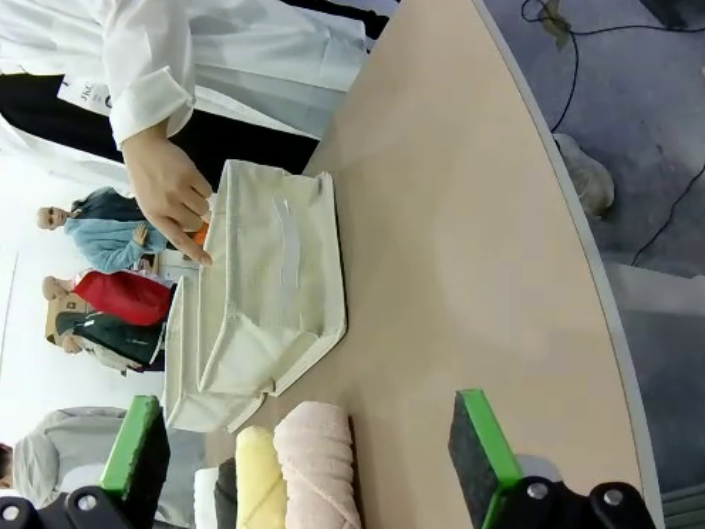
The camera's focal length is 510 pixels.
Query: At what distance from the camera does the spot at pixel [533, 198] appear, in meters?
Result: Maybe 0.318 meters.
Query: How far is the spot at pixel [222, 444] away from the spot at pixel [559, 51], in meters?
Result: That's roughly 1.425 meters.
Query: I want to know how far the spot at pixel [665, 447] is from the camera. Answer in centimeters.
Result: Around 94.0 centimeters.
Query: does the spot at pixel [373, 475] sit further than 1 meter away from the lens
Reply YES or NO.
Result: NO
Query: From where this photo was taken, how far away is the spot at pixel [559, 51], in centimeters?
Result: The spot at pixel [559, 51] sits about 137.3 centimeters away.
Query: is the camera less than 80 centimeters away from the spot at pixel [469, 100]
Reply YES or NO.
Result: YES
